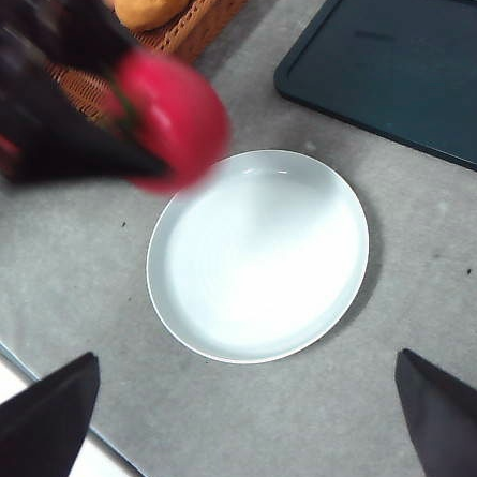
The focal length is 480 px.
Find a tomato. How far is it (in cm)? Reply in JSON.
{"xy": [182, 123], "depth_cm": 23.6}
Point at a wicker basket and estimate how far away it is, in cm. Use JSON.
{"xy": [190, 32], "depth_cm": 47.1}
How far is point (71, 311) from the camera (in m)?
0.441
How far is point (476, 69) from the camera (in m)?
0.410
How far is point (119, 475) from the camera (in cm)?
37.0
